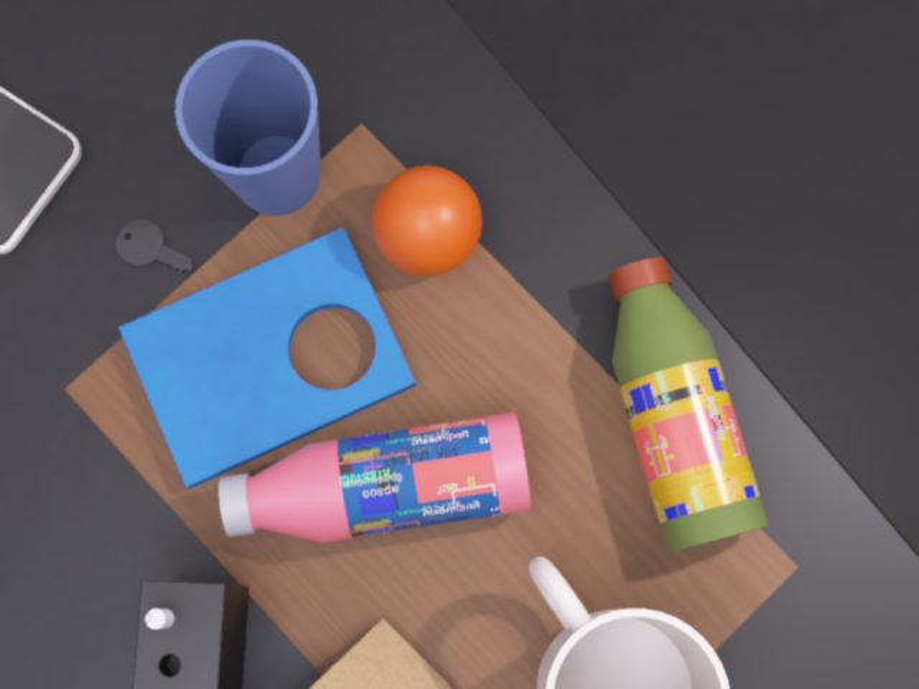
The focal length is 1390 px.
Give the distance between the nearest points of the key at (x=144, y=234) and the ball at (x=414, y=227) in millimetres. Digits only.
101
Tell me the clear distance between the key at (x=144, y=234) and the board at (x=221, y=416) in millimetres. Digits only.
15
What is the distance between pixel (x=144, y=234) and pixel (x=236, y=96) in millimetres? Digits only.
97
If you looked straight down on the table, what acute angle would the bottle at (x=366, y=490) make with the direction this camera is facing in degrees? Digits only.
86
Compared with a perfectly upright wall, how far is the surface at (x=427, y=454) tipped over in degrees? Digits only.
71
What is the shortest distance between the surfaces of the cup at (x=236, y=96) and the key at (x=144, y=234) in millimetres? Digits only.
42
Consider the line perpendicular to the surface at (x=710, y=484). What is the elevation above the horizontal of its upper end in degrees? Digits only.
89
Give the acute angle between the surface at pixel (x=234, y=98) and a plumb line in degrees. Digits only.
6
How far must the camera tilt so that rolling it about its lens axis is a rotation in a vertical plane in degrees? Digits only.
79
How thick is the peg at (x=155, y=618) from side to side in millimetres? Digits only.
9
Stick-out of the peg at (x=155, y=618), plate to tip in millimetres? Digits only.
19
